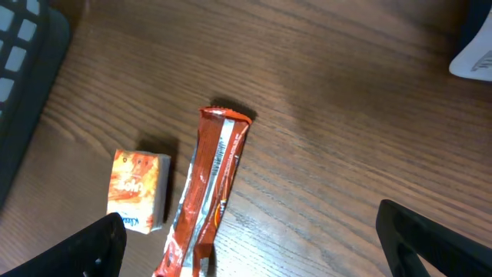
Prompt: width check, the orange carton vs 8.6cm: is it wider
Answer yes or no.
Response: No.

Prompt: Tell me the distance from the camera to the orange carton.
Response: 23.1cm.

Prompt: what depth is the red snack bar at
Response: 21.8cm.

